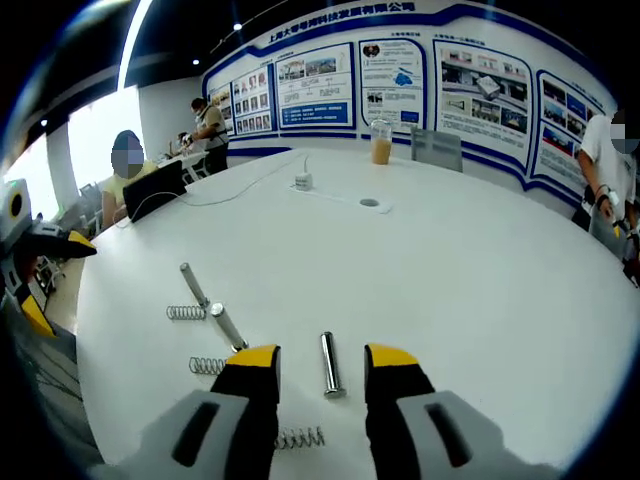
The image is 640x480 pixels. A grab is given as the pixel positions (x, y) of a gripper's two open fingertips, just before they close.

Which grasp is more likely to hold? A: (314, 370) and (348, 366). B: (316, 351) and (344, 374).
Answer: A

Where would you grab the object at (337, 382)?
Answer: [[310, 363], [349, 361]]

